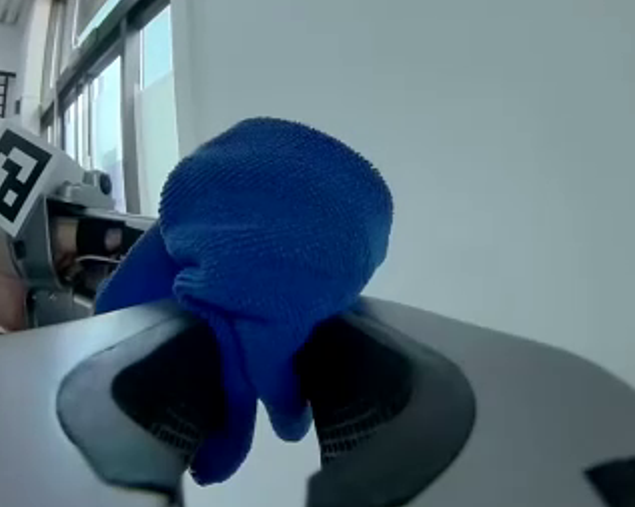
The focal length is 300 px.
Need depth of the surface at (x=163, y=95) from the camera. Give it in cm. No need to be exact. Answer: about 136 cm
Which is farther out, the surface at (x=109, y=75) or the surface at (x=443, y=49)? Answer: the surface at (x=109, y=75)
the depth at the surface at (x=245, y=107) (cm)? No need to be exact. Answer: about 72 cm
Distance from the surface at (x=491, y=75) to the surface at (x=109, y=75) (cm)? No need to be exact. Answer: about 241 cm
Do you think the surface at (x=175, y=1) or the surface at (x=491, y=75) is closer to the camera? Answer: the surface at (x=491, y=75)
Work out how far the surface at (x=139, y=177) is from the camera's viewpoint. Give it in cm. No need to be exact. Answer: about 158 cm
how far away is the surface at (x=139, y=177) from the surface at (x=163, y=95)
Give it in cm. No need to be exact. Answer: about 52 cm
